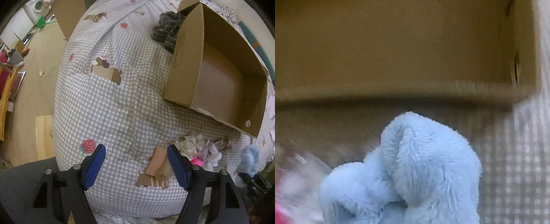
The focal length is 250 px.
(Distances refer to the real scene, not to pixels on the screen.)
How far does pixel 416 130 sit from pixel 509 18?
0.17 m

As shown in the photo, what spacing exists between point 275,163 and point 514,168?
0.20 meters

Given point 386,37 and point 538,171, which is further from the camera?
point 386,37

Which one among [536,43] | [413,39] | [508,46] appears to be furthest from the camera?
[413,39]

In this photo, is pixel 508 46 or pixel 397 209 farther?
pixel 508 46

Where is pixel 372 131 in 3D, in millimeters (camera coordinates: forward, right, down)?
(200, -33, 15)

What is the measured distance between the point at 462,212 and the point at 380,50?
0.19 metres

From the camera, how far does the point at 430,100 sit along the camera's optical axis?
19.7 centimetres

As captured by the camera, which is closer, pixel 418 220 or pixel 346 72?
pixel 418 220

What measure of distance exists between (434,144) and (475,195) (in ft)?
0.08

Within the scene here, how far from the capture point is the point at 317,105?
222 mm

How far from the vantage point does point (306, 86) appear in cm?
25.2

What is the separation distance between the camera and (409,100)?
0.20 metres

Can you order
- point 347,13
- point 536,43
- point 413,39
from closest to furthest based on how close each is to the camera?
point 536,43, point 413,39, point 347,13

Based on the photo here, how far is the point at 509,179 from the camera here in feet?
0.52

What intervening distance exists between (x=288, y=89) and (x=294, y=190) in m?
0.12

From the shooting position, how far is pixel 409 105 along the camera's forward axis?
20.2cm

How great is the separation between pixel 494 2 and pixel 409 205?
0.21m

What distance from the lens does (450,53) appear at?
0.22 meters

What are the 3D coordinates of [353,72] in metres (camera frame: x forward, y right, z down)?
(0.240, -0.058, -0.041)

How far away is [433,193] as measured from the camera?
7.9cm

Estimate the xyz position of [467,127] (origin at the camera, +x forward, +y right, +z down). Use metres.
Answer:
(0.185, 0.041, 0.011)

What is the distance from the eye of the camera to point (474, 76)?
21.2cm
